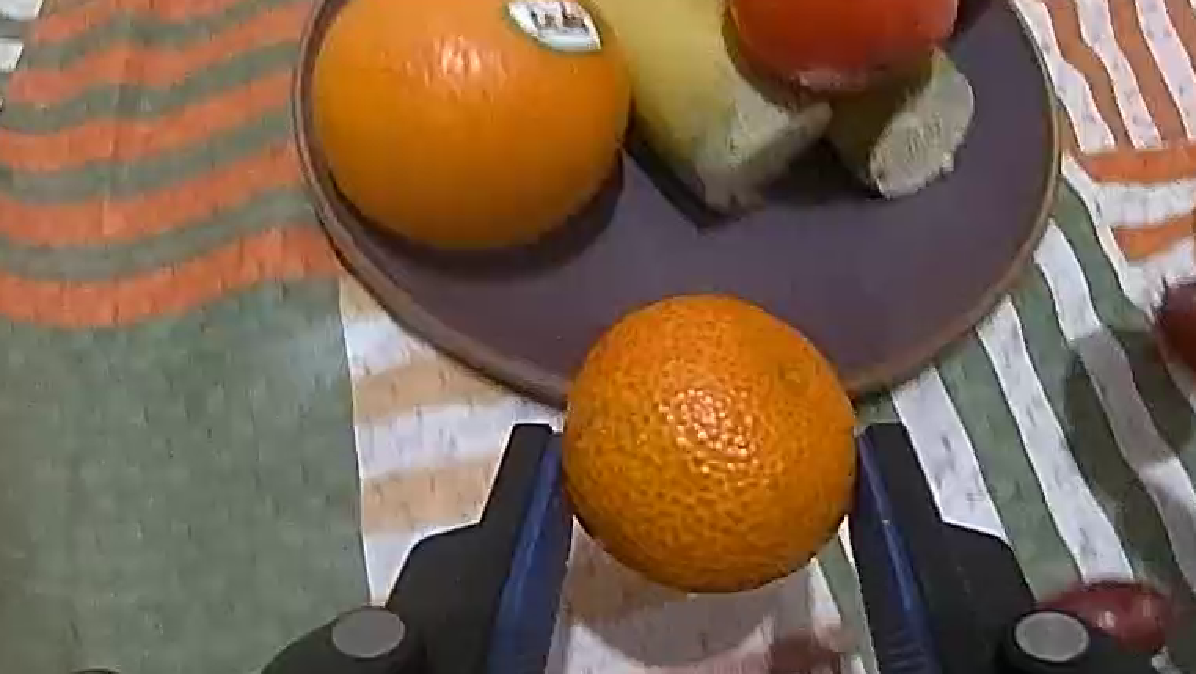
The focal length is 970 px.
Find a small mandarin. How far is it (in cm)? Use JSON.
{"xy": [710, 445], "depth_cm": 10.2}
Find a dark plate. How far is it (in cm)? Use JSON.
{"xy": [871, 280], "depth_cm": 21.7}
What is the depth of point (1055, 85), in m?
0.266
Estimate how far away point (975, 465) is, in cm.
19.3
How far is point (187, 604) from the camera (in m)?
0.153
